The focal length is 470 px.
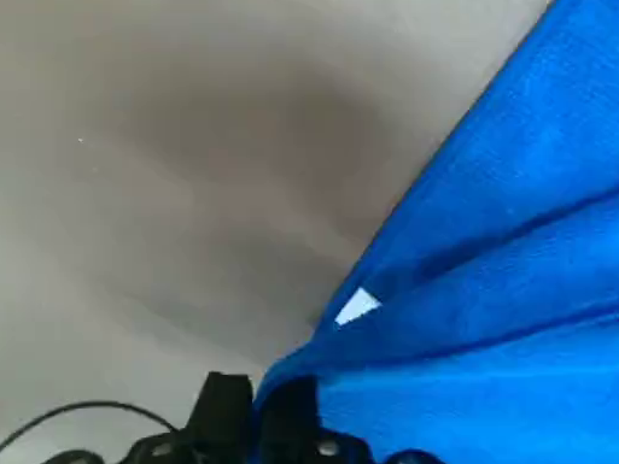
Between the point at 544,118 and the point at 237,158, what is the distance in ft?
0.356

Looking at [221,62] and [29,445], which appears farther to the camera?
[29,445]

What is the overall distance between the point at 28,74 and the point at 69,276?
0.089 meters

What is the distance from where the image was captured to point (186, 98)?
171 mm

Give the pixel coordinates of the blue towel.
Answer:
[527,318]

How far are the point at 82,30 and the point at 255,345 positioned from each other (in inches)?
5.75

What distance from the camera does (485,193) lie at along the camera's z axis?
0.173 metres

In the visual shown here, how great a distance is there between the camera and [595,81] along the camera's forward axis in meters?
0.154

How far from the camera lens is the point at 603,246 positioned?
0.176 metres

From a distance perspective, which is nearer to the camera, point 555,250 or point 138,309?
point 555,250

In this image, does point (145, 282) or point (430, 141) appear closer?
point (430, 141)

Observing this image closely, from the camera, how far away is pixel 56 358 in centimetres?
23.4

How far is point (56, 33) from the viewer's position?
0.546ft

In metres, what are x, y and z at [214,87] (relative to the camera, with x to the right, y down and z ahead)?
(-0.034, -0.052, 0.169)

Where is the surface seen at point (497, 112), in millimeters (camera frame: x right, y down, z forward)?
(63, -40, 161)

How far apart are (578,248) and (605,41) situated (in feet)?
0.235

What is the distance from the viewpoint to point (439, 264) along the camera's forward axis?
0.613 ft

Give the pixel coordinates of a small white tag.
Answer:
[357,307]

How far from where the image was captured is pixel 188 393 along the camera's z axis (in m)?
0.233
